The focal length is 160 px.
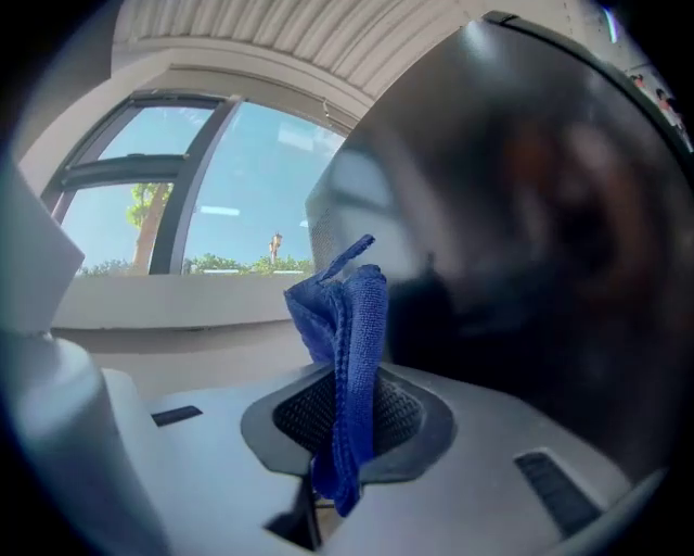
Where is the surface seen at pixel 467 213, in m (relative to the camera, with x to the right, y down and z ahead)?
(0.068, -0.039, 0.081)

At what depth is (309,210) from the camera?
252mm

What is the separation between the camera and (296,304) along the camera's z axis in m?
0.11

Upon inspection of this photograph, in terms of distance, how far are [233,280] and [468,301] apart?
33.9cm

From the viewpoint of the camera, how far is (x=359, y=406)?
0.07 meters

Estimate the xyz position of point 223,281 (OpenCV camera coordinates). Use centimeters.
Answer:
(-23.2, 0.4, 25.4)

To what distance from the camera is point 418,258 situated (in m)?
0.11

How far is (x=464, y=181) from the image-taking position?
0.08 meters

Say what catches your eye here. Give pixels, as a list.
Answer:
- blue cloth [349,316]

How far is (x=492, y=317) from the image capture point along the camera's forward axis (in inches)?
2.85

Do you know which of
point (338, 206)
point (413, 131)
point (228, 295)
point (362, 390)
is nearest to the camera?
point (362, 390)

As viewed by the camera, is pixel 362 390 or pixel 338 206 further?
pixel 338 206

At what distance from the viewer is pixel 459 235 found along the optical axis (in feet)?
0.28

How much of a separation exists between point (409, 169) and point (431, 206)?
1.50 inches

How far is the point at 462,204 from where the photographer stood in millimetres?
83

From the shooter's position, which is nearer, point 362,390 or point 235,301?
point 362,390

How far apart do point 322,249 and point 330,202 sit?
0.203 ft

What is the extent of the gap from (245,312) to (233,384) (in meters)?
0.14
